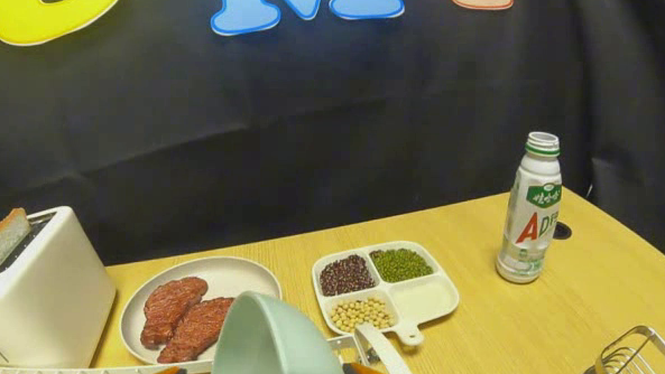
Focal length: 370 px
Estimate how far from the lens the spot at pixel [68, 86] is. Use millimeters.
The spot at pixel [68, 86] appears at a camera distance of 487 millimeters.
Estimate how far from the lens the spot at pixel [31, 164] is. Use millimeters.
The spot at pixel [31, 164] appears at a camera distance of 497 millimeters.
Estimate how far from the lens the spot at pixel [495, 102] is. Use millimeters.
The spot at pixel [495, 102] appears at a camera distance of 747 millimeters.
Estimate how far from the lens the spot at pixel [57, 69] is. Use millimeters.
The spot at pixel [57, 69] appears at a camera distance of 469 millimeters.
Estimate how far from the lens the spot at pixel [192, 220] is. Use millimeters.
The spot at pixel [192, 220] appears at a camera distance of 640 millimeters.
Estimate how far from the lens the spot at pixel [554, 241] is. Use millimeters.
The spot at pixel [554, 241] appears at a camera distance of 508 millimeters.
